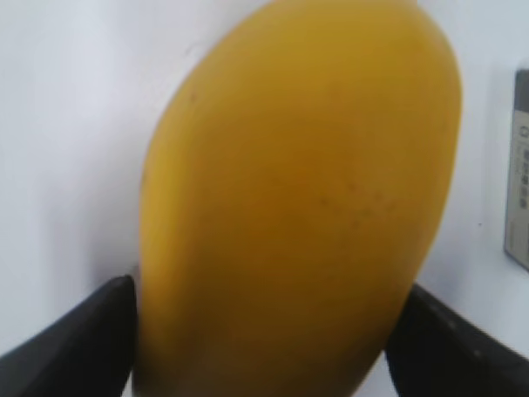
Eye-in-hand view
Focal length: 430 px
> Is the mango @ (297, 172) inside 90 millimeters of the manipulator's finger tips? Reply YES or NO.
YES
